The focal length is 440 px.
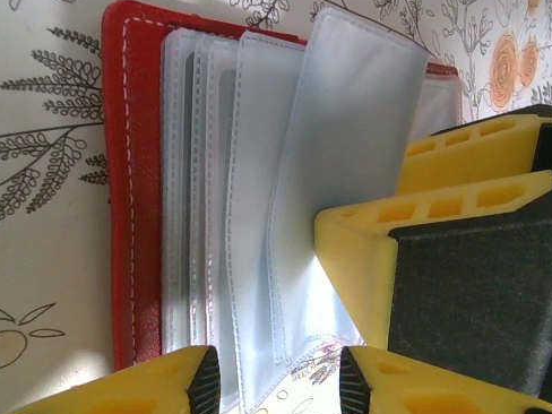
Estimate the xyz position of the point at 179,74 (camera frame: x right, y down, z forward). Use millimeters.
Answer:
(-21, -28, 93)

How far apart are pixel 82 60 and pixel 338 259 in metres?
0.077

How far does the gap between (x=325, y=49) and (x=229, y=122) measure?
0.034 meters

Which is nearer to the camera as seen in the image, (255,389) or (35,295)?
(35,295)

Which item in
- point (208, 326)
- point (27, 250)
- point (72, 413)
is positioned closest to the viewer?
point (72, 413)

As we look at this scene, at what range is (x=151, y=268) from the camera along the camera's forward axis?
100 mm

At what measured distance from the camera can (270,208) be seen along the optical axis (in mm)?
116

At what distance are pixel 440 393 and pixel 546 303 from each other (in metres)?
0.034

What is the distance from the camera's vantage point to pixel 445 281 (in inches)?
3.75

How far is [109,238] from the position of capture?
0.097 metres

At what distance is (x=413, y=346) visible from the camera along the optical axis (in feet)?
0.348

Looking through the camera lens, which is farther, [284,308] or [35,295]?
[284,308]

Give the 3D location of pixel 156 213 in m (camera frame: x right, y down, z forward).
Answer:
(-0.027, 0.001, 0.098)

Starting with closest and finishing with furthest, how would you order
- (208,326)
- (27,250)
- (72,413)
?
(72,413), (27,250), (208,326)

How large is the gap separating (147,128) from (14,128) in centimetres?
2.5

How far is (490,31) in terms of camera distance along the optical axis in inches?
8.58

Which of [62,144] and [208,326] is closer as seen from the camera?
[62,144]

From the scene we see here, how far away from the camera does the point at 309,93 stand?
115 mm

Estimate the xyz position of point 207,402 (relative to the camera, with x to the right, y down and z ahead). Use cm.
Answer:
(-1.3, 3.8, 8.5)

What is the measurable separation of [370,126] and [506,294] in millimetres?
61

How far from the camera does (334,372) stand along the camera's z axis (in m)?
0.173

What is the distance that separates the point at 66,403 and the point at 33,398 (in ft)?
0.106

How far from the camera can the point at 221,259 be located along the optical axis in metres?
0.109
